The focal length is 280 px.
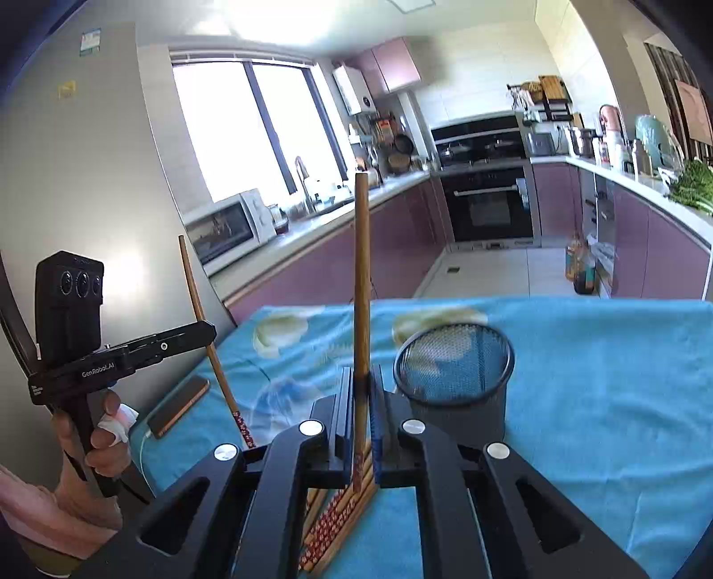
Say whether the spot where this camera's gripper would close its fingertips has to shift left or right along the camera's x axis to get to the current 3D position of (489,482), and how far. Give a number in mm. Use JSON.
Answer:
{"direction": "right", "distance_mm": 33}

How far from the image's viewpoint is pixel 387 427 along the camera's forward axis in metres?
0.078

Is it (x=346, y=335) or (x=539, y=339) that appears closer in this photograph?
(x=539, y=339)

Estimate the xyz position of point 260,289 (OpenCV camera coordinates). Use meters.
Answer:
(-0.303, -0.059, 0.815)

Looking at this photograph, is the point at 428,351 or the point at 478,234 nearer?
the point at 428,351

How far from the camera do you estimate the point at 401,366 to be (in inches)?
7.83

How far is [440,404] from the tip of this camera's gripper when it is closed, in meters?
0.059

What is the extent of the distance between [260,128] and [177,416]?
1872 millimetres

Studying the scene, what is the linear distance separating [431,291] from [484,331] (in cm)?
183.2

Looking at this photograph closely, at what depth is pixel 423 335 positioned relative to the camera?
0.218 metres

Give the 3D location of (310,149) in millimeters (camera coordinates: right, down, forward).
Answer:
(-387, -1319, 1979)

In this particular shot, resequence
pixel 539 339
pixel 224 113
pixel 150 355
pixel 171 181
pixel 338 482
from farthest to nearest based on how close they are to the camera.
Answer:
pixel 224 113
pixel 171 181
pixel 539 339
pixel 150 355
pixel 338 482

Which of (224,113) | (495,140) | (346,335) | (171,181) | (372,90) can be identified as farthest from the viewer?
(372,90)

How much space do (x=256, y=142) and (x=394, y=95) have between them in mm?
1706

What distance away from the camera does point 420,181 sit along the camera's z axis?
1.936m

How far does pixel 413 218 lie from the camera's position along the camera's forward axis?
1.848m

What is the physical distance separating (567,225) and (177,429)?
2.626 metres

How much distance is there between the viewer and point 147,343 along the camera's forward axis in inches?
5.52

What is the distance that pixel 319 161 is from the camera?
6.804 ft

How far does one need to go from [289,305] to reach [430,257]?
1502 mm

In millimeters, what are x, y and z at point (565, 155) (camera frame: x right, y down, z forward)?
(1723, -1266, 1499)

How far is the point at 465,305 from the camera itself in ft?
1.205

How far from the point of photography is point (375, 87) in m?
2.066

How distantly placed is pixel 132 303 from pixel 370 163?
2.308 metres

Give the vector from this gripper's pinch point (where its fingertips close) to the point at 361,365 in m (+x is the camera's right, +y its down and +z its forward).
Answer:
(0.000, -0.015, -0.026)

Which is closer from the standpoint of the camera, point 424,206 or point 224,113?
point 224,113

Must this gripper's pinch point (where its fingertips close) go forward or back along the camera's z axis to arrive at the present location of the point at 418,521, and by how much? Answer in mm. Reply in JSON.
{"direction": "forward", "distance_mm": 33}
